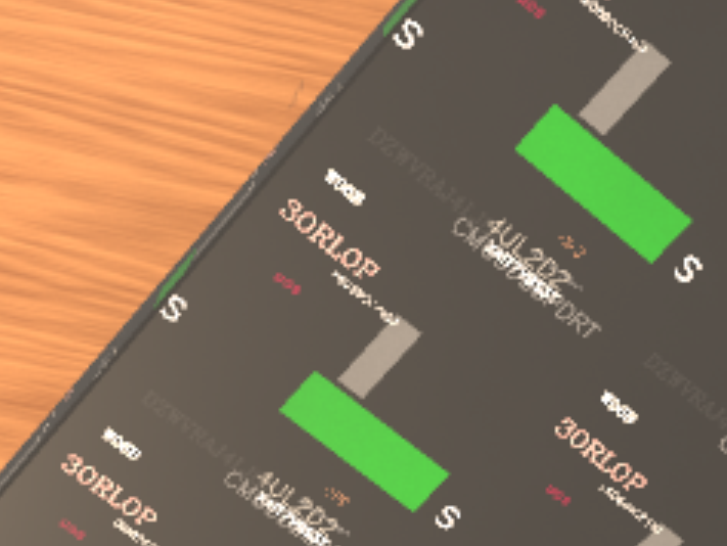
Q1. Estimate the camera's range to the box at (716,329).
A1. 20.5cm.

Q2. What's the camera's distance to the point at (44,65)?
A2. 21.7cm.

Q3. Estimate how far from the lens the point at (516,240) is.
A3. 20.1cm.

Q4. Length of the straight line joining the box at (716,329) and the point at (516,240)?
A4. 3.5cm.

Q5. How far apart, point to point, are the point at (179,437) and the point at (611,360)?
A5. 7.0cm.

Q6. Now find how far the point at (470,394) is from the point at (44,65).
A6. 8.8cm.

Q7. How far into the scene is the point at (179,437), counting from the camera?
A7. 21.4cm.

